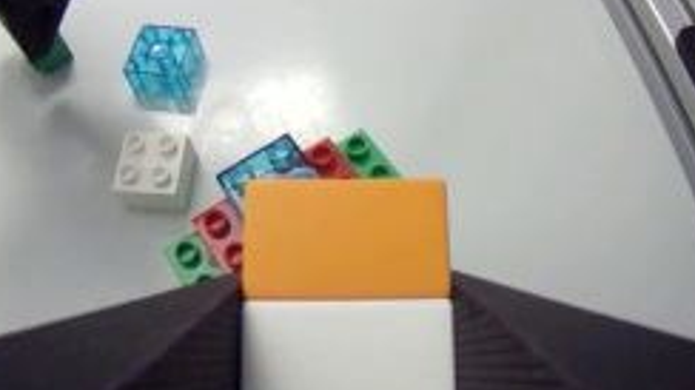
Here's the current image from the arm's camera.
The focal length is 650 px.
Question: If this photo were printed on clear film and viewed from the back, would the white square at (155, 172) be on the right or left of the orange brick at (346, 234)?
a) right
b) left
Answer: a

Question: From the camera's viewpoint, would 'go right of the white square at (155, 172)' be a good hint for finding the orange brick at (346, 234)?
a) yes
b) no
Answer: a

